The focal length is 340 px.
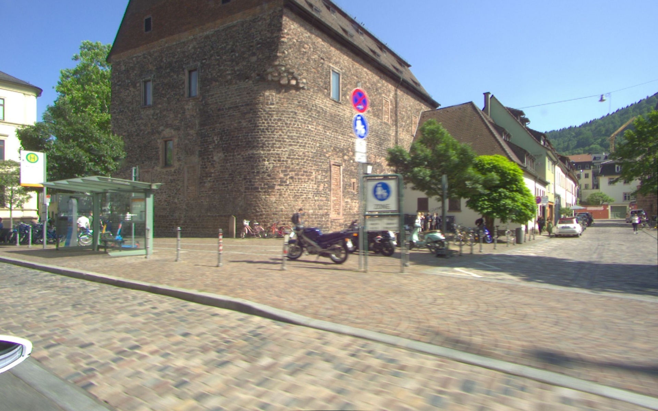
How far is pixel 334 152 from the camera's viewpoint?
2462 centimetres

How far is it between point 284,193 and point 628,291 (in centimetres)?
1753

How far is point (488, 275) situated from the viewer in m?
7.91

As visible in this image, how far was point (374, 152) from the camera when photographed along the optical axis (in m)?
29.0

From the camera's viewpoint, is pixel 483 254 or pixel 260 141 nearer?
pixel 483 254

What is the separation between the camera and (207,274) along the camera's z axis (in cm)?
722

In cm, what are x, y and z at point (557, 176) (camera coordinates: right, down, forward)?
(3091, -463, 4554)

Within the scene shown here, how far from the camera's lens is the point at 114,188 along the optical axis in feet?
39.7

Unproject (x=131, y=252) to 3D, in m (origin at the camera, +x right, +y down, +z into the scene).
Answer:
(-6.37, 1.26, 10.84)

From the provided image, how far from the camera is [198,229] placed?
23619 millimetres

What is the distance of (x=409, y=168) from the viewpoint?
16.2 m

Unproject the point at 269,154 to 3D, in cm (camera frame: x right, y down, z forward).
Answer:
(-381, -351, 2141)

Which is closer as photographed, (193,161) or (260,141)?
(260,141)

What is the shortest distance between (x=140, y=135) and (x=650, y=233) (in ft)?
152

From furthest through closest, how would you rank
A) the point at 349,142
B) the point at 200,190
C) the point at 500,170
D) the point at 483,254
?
1. the point at 349,142
2. the point at 200,190
3. the point at 500,170
4. the point at 483,254

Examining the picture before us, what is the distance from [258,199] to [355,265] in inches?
541

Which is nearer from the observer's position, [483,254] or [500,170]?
[483,254]

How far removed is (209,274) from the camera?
7248mm

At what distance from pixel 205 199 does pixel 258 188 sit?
4581mm

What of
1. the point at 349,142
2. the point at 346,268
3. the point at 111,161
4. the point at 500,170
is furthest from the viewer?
the point at 349,142

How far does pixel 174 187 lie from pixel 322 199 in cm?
1108

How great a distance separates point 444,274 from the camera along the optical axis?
25.7 feet

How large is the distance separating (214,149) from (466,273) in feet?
64.1
